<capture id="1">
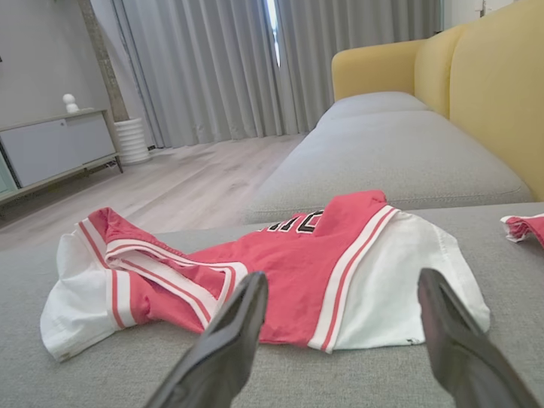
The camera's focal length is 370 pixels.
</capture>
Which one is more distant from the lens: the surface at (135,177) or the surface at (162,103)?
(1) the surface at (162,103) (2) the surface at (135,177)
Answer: (1)
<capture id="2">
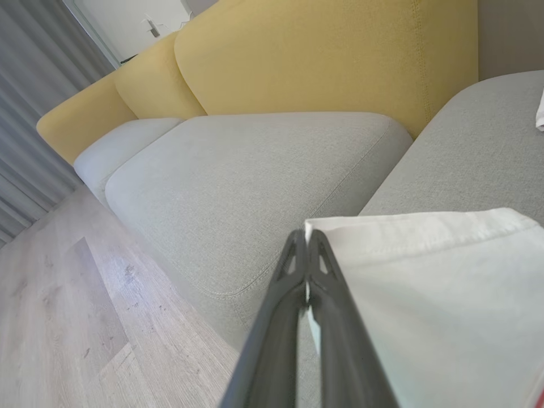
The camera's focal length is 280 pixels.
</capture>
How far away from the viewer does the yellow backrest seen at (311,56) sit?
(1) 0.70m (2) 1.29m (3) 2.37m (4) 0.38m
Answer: (1)
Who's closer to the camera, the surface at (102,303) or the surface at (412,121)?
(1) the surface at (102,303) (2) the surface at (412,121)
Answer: (2)
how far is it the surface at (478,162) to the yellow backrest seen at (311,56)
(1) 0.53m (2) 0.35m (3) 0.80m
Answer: (1)
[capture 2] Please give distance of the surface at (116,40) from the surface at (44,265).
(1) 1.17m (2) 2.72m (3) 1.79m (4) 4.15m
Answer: (3)
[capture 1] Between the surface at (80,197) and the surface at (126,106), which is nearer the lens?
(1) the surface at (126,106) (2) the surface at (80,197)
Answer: (2)
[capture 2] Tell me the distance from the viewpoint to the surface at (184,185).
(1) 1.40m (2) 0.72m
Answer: (2)
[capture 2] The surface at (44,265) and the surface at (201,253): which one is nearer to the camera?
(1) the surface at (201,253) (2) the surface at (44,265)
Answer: (1)
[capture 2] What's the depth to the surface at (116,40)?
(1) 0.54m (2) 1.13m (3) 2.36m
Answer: (3)
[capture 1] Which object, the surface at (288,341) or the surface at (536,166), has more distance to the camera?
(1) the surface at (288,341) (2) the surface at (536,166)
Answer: (2)
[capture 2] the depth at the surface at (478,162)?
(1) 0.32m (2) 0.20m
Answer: (1)
